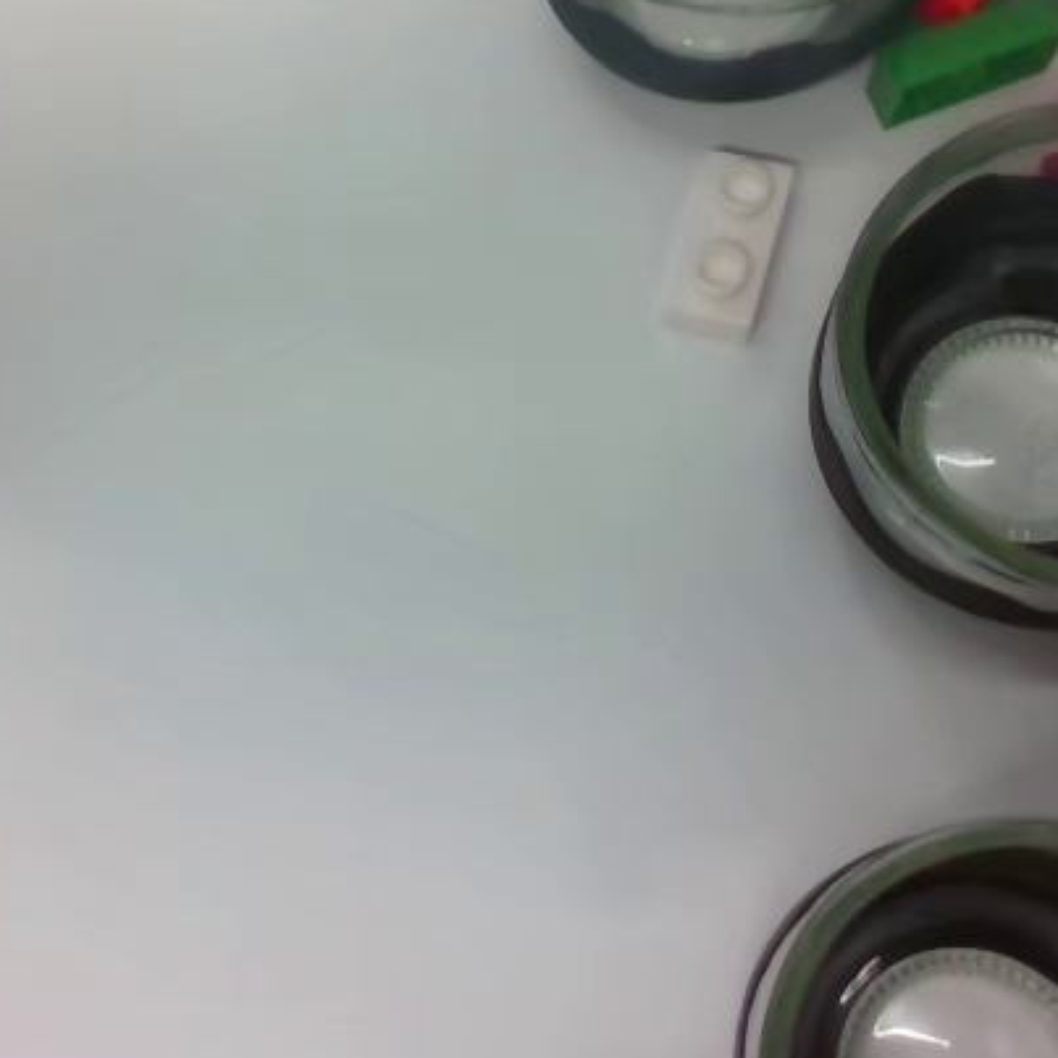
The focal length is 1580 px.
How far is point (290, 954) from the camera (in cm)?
27.1
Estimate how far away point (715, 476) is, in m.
0.29
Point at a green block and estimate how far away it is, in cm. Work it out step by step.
Location: (938, 66)
Opposite edges: (958, 21), (985, 92)
Span in the image = sqrt((985 - 958)^2 + (92 - 21)^2) = 76 px
Physical span: about 1.5 cm
Depth = focal length * physical span / span in the image = 1580 * 1.5 / 76 = 31.2 cm
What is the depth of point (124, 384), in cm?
30.6
